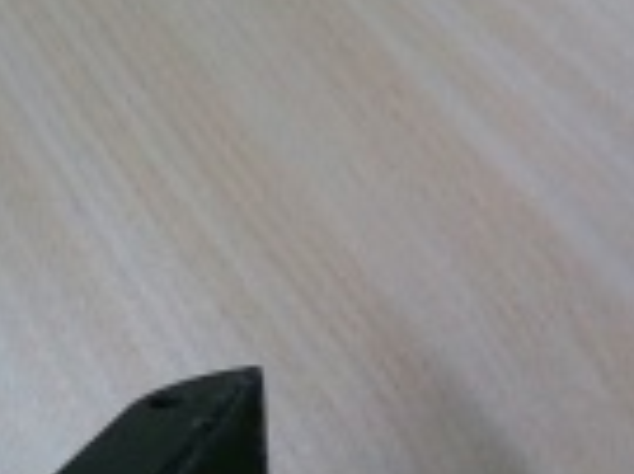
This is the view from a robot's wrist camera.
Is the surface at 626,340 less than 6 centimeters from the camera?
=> Nope
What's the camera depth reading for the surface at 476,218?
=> 13.6 centimeters
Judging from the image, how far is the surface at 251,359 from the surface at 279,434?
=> 1.1 centimeters
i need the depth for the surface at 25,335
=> 15.2 centimeters
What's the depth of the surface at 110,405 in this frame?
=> 14.3 centimeters
